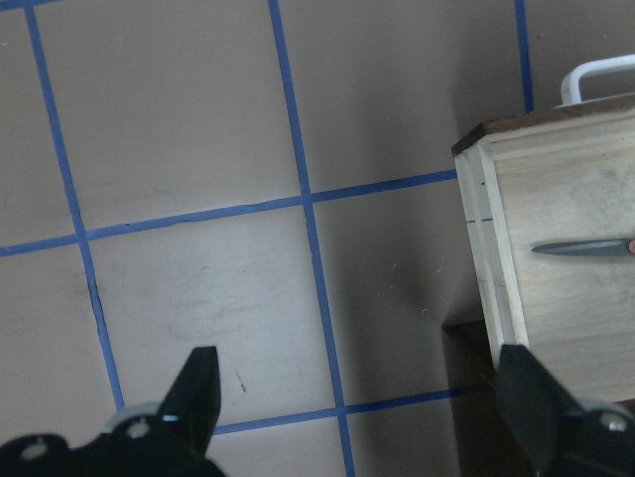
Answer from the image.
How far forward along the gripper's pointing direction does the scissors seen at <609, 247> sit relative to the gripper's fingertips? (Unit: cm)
21.3 cm.
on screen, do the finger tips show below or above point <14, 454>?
Above.
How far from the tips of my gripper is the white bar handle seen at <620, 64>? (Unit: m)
0.315 m.
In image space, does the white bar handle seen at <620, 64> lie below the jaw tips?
No.
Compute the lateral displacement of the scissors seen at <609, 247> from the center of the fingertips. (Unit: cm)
Right by 20.8 cm.
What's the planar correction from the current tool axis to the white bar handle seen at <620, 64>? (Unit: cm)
Right by 19.8 cm; up by 12.5 cm.
